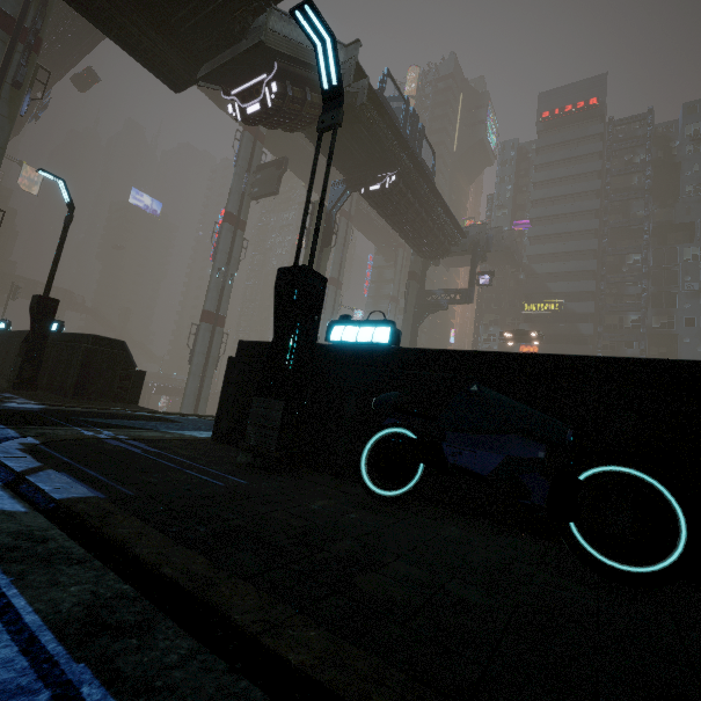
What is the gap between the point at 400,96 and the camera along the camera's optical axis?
2413cm

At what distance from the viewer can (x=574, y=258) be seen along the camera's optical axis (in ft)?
169

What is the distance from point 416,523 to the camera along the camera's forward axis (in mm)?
3731

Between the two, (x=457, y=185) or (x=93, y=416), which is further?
(x=457, y=185)

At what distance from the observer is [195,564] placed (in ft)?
7.08

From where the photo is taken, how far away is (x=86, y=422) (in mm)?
7091

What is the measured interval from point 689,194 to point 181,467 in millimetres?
67420

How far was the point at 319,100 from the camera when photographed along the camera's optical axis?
60.4 ft

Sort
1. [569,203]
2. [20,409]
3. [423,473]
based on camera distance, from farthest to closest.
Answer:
1. [569,203]
2. [20,409]
3. [423,473]

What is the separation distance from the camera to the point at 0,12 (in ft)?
66.4

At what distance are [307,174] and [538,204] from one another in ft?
115

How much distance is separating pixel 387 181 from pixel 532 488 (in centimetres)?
2527

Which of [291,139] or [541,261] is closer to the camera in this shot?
[291,139]

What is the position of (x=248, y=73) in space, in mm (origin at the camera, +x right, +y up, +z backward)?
(-4675, 12748, -17064)

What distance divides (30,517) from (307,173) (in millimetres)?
50423

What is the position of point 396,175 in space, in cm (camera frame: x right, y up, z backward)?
(320, 1200, -2526)

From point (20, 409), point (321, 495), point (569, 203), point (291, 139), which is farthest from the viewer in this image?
point (569, 203)

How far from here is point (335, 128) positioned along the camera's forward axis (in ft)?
20.0

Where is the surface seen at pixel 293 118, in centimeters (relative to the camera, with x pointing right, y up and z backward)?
(-283, 1164, -1858)

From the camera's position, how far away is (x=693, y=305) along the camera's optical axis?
148 ft

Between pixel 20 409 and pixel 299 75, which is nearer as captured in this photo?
pixel 20 409

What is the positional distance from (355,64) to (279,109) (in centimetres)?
485

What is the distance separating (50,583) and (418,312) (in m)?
38.3
